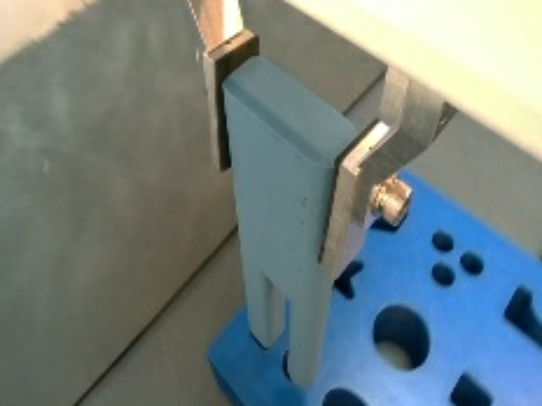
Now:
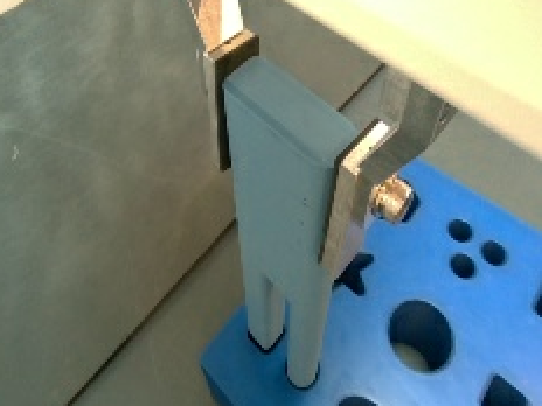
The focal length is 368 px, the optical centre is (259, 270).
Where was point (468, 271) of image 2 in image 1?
[448, 279]
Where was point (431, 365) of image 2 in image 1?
[410, 364]
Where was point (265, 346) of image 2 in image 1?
[265, 343]
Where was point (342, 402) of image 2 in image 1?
[329, 393]
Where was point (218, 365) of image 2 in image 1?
[223, 358]
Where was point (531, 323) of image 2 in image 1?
[501, 328]
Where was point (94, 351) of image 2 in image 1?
[114, 341]
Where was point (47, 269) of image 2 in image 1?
[73, 269]
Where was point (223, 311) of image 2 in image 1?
[228, 307]
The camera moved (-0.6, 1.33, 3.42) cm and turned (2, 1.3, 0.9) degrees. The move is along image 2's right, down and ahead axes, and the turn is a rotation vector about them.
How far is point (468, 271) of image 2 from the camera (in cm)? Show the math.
Match in image 1: (448, 279)
Lens distortion: small
Corrected for the turn = (448, 279) rotated by (-2, -1.3, -0.9) degrees = (438, 289)
Disparity in x = 438 - 468 = -30 px
Pixels from centre = 438 - 259 = 179 px
Depth = (focal length * move right - pixels from centre * move ahead) / disparity = (368 * (-0.6) - 179 * 3.42) / (-30) = (-220.8 - 612.18) / (-30) = -832.98 / (-30) = 27.8 cm
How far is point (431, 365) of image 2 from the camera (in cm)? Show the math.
Match in image 1: (410, 364)
Lens distortion: small, but non-square pixels can throw off triangulation
Depth by eye: about 28.5 cm
